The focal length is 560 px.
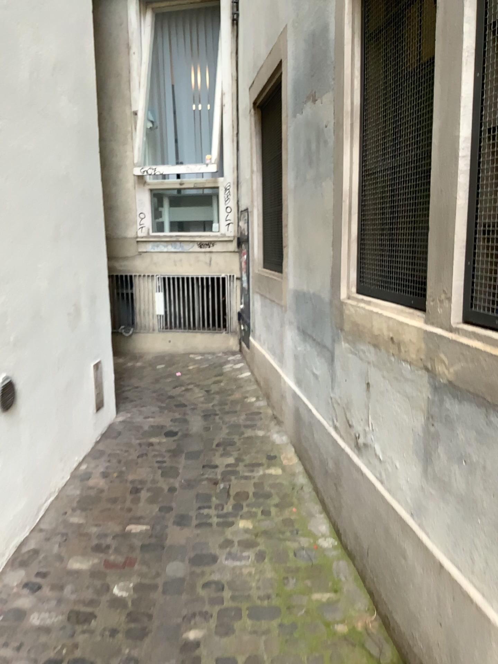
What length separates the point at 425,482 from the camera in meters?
1.61

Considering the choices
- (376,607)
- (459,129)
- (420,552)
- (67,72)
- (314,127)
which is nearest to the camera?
(459,129)

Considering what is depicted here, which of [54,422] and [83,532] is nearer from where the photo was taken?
[83,532]

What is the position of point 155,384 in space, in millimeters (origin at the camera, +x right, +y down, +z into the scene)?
(-758, 486, 4578)

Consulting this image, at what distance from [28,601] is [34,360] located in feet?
3.34

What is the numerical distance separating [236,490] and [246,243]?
7.92 ft

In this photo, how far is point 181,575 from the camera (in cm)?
222

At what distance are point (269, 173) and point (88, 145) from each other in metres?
1.38

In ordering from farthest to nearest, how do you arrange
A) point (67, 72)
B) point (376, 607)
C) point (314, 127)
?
point (67, 72)
point (314, 127)
point (376, 607)

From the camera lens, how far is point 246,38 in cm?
445

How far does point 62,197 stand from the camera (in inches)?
116

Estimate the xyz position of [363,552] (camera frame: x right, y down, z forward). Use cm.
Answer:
(44, 87, 212)

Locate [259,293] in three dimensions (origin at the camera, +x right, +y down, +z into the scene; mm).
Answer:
(90, -249, 4398)

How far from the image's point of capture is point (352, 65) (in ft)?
7.00

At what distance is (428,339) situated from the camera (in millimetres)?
1556

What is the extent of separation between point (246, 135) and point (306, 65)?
5.72 feet

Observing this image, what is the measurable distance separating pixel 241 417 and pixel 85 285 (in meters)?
1.37

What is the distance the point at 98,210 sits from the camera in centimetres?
362

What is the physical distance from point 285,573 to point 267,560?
0.11m

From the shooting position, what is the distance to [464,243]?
1457mm

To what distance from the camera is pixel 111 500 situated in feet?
9.06

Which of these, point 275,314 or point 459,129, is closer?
point 459,129

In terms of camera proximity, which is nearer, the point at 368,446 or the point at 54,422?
the point at 368,446
